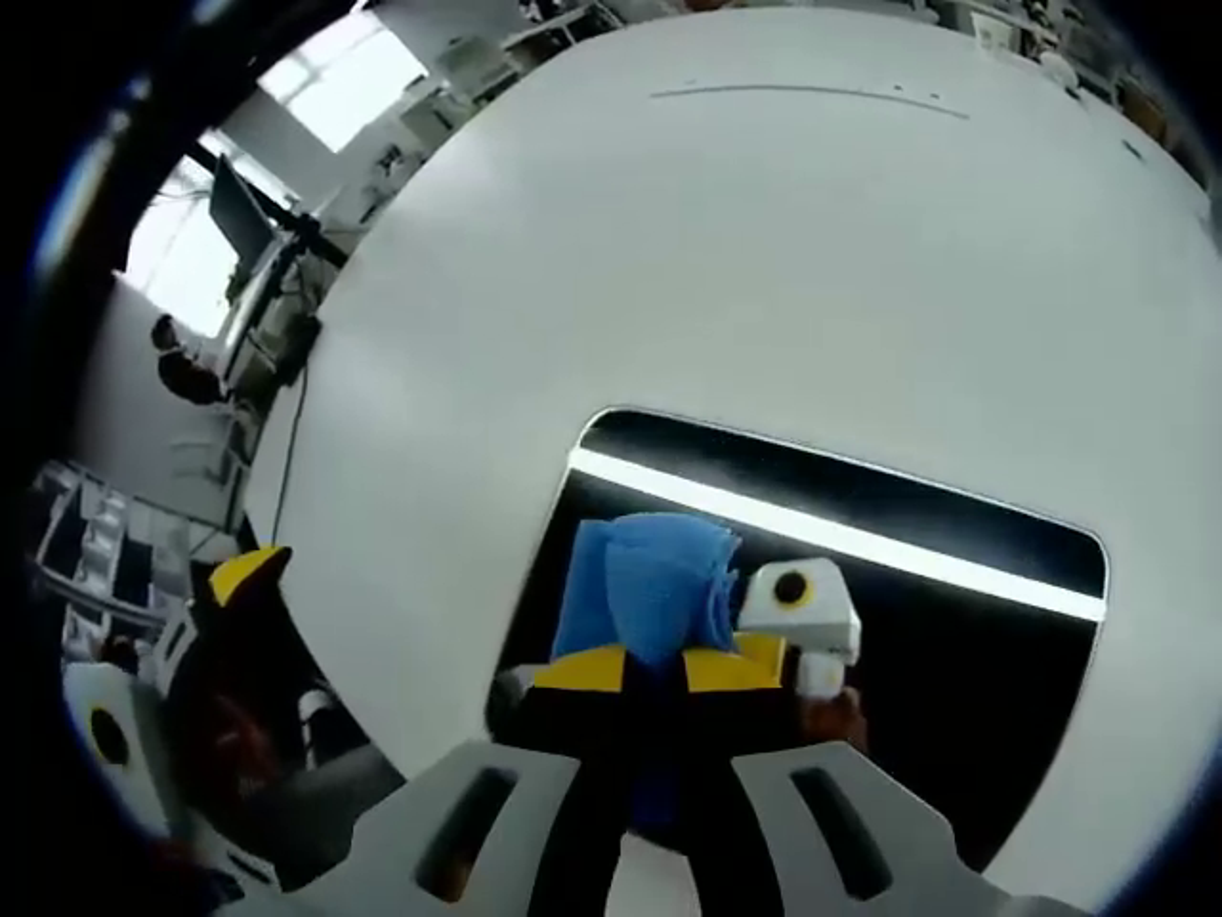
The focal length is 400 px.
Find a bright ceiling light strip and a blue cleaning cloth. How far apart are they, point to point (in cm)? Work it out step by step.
Bright ceiling light strip: pixel (715, 501), depth ≈ 13.7 cm
Blue cleaning cloth: pixel (652, 577), depth ≈ 10.8 cm
Offset in the image plane ≈ 3.0 cm
Depth offset = 13.7 - 10.8 = 2.9 cm
Distance = √(offset in the image plane² + depth offset²) = √(3.0² + 2.9²) = 4.2 cm
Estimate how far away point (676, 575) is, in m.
0.108
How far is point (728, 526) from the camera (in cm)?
13.3
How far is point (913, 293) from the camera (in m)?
0.134
